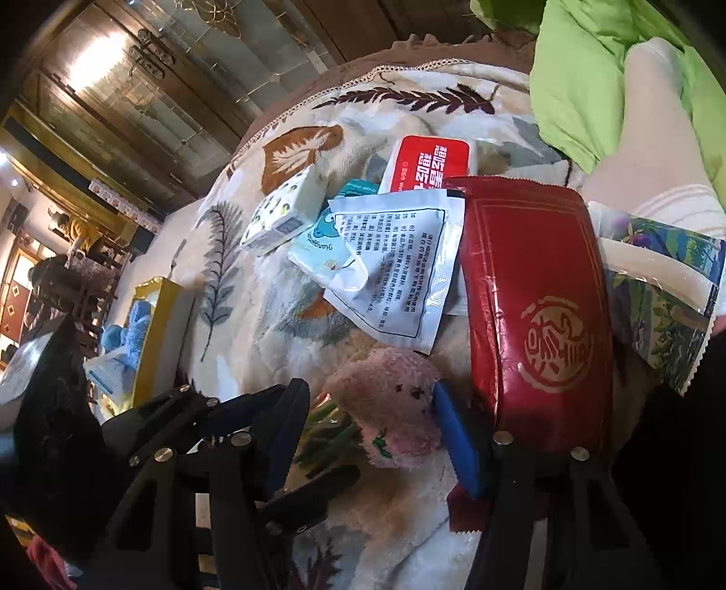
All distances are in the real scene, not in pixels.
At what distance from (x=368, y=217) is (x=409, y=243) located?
0.079 ft

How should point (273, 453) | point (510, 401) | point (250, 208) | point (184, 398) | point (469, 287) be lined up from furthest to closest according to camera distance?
point (250, 208)
point (184, 398)
point (469, 287)
point (510, 401)
point (273, 453)

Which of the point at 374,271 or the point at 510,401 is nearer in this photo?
the point at 510,401

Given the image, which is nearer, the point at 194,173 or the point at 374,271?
the point at 374,271

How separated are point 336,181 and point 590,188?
17.7 cm

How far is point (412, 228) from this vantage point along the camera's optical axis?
0.406 ft

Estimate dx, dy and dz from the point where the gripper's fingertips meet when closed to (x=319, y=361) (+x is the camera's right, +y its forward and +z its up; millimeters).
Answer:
(-32, 37, 7)

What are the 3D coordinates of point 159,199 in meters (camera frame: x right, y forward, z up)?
(-1.785, 1.725, 0.959)

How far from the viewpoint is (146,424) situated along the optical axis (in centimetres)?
11.1

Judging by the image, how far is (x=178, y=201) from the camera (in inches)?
66.66

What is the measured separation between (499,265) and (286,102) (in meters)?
0.45

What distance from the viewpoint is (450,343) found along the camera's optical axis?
0.455 feet

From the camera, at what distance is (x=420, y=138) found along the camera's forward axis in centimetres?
13.9

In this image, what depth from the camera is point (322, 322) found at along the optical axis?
17.4 cm

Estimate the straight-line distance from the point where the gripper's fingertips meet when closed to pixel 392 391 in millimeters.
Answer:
14

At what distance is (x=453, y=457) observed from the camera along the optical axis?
84 mm

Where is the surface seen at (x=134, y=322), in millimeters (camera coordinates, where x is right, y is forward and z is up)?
(-267, 232, -12)

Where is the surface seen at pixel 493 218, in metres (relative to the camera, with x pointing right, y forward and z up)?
(0.054, 0.110, 0.041)

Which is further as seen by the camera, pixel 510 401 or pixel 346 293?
pixel 346 293

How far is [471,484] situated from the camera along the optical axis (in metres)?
0.07

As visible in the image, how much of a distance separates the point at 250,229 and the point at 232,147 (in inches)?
51.80

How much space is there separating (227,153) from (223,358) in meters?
1.43

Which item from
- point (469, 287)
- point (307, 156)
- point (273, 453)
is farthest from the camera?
point (307, 156)

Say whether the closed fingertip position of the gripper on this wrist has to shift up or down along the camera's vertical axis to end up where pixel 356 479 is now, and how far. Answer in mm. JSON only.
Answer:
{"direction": "down", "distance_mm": 42}

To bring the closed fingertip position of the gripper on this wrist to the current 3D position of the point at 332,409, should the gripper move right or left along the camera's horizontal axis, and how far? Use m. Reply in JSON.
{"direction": "left", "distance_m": 0.021}

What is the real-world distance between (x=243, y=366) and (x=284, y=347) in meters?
0.04

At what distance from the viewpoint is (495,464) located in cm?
6.6
